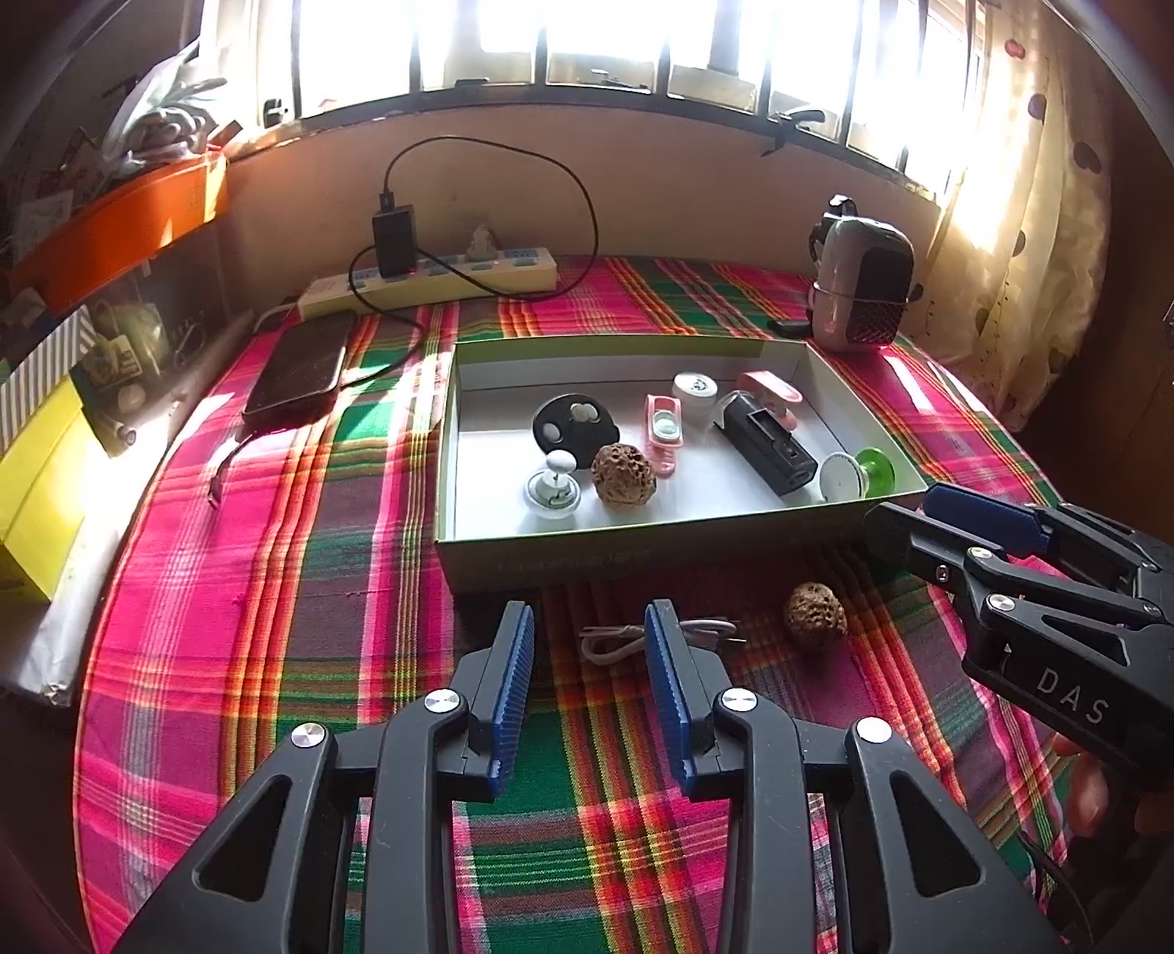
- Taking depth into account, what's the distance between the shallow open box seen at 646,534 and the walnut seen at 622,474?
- The distance separating the shallow open box seen at 646,534 and the walnut seen at 622,474 is roughly 3.7 cm.
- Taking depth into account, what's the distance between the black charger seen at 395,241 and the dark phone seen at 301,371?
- The distance separating the black charger seen at 395,241 and the dark phone seen at 301,371 is roughly 17.1 cm.
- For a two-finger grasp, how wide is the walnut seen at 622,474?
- Measured across, the walnut seen at 622,474 comes to 2.7 cm.
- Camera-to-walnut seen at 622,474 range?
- By my estimate, the walnut seen at 622,474 is 19.3 cm from the camera.
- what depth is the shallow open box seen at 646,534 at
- The camera is separated from the shallow open box seen at 646,534 by 16.5 cm.
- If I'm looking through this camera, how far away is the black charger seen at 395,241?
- Along the camera's viewing axis, the black charger seen at 395,241 is 34.7 cm out.
